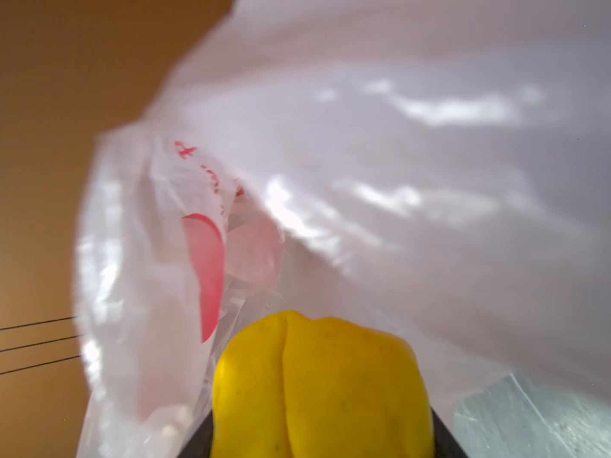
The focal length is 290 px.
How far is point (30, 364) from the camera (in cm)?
49.1
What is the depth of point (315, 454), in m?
0.063
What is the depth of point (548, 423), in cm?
16.0
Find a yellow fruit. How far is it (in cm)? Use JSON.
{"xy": [322, 437], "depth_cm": 6.4}
